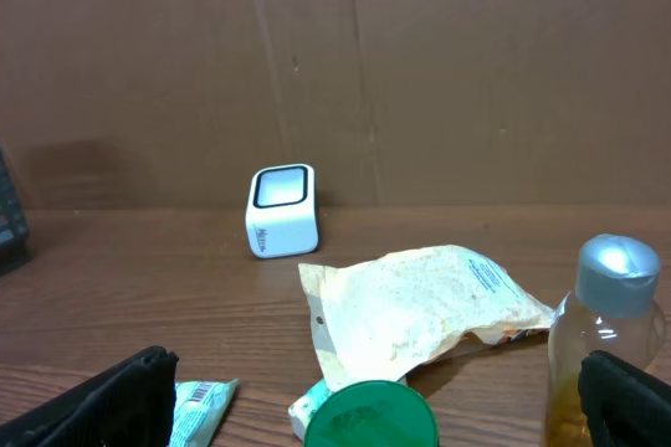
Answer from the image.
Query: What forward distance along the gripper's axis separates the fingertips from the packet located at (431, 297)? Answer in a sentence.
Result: Along the gripper's pointing direction, the packet located at (431, 297) lies ahead of the fingertips by 21.9 centimeters.
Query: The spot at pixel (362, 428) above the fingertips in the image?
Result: Nope.
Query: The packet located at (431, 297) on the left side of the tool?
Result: Nope
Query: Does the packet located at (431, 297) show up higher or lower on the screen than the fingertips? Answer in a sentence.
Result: The packet located at (431, 297) is higher in the picture.
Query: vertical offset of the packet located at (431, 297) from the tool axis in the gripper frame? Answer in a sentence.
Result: The gripper's vertical error to the packet located at (431, 297), expressed in its own frame, is 13.3 centimeters down.
